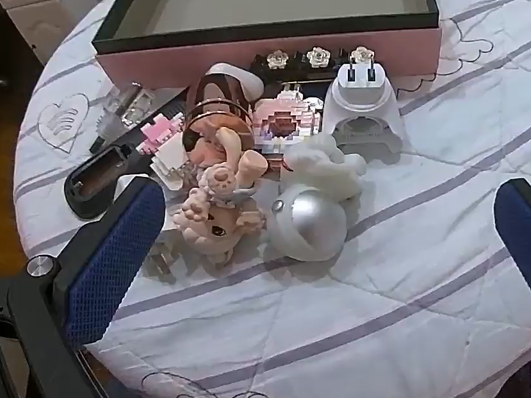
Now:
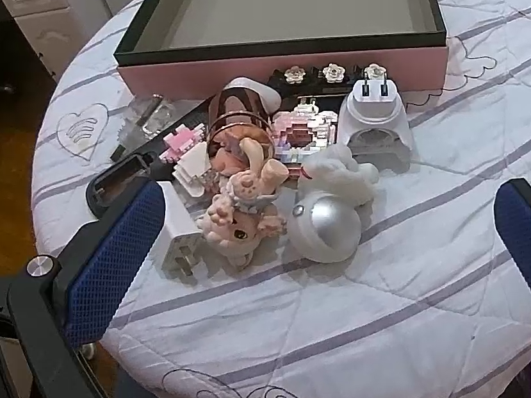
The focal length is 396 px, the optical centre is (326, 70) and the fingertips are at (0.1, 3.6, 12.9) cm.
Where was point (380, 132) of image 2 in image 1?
[368, 120]
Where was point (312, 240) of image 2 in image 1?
[292, 238]
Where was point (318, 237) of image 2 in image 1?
[298, 235]
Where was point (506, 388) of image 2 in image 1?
[502, 388]
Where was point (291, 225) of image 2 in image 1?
[271, 222]
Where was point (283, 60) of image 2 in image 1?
[266, 44]
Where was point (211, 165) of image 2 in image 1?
[188, 156]
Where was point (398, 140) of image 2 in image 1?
[387, 128]
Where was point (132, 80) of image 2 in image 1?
[111, 68]
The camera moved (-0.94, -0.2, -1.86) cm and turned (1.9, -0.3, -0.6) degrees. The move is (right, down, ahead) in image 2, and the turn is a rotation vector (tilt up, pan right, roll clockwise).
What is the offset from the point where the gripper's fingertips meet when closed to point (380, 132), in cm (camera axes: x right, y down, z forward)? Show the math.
Match in image 1: (368, 120)
Lens distortion: too large to triangulate
Estimated depth ~ 26.7 cm
Right of the camera = (x - centre x) * depth / focal length = (380 - 326) * 26.7 / 396 = 3.6 cm
Down from the camera = (y - centre y) * depth / focal length = (132 - 70) * 26.7 / 396 = 4.2 cm
From the fingertips = (right, down, depth) - fingertips = (3.6, 4.2, 26.7) - (0.1, 3.6, 12.9) = (3.5, 0.6, 13.8) cm
Between the fingers? no
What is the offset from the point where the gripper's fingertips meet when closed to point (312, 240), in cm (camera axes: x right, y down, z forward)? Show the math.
Match in image 1: (292, 238)
Lens distortion: too large to triangulate
Estimated depth ~ 20.8 cm
Right of the camera ~ -0.8 cm
Down from the camera ~ 9.6 cm
From the fingertips = (right, down, depth) - fingertips = (-0.8, 9.6, 20.8) - (0.1, 3.6, 12.9) = (-0.9, 6.0, 7.9) cm
Between the fingers? no
